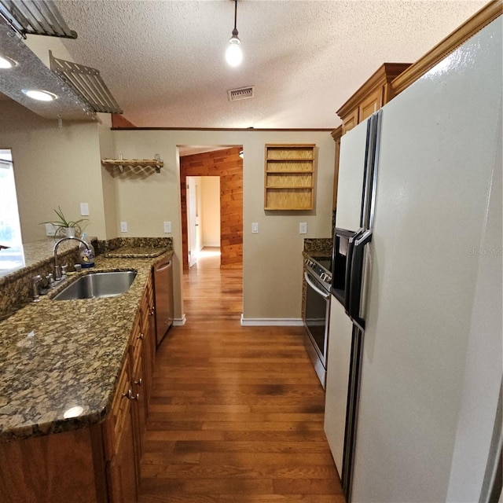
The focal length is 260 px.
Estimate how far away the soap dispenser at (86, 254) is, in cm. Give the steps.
Edge pixels: (82, 237), (85, 268)
True span ≈ 25.1 cm
Span in the image = sqrt((85 - 82)^2 + (268 - 237)^2) = 31 px
Depth = focal length * true span / span in the image = 260 * 25.1 / 31 = 210.5 cm
